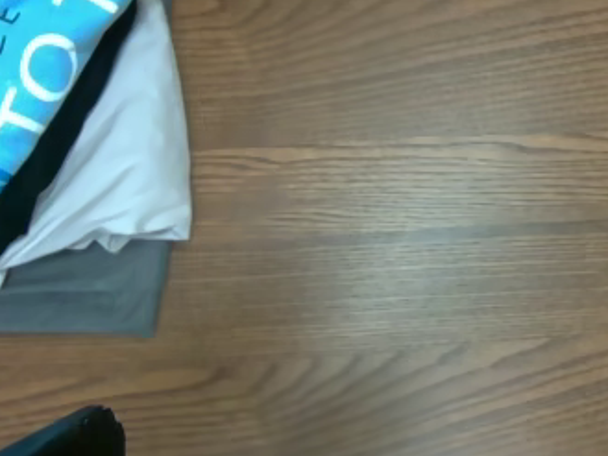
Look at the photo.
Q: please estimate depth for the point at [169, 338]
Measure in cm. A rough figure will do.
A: 46
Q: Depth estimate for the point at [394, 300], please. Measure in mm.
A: 453
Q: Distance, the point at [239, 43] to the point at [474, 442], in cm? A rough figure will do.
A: 36
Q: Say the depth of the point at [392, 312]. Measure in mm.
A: 452
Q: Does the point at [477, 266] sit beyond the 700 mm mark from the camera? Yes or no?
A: No
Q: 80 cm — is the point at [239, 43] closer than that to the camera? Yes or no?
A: Yes
